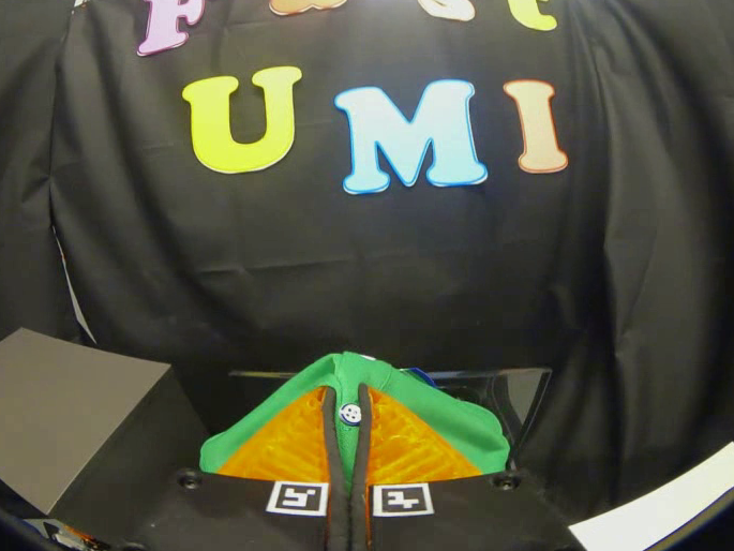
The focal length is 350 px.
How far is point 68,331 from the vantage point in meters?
0.752

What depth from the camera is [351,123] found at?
0.779 meters

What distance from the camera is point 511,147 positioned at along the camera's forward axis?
0.791 meters

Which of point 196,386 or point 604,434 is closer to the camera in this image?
point 604,434

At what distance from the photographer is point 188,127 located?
75.1 cm

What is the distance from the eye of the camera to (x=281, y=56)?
73.0 cm

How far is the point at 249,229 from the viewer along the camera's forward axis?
2.766 ft

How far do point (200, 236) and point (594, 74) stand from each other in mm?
1239

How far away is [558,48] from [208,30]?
103.0 centimetres

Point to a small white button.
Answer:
[349,415]

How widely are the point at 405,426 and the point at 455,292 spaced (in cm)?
81.9

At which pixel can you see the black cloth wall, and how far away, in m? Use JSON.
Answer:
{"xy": [348, 256], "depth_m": 0.865}

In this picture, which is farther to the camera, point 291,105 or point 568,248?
point 568,248

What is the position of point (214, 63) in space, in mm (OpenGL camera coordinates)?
(-411, 648, -714)

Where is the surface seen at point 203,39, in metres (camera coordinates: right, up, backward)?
(-0.458, 0.748, -0.680)

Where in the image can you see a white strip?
(658, 505)

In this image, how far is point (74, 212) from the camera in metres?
0.720

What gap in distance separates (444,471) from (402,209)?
80.1 cm

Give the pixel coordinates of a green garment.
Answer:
(402, 389)

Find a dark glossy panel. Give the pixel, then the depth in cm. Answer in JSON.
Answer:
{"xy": [510, 389], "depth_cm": 34.1}

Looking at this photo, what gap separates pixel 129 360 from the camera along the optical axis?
37.0 cm

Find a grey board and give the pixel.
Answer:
(38, 407)

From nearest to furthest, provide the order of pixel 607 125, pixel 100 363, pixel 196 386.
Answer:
pixel 100 363, pixel 607 125, pixel 196 386
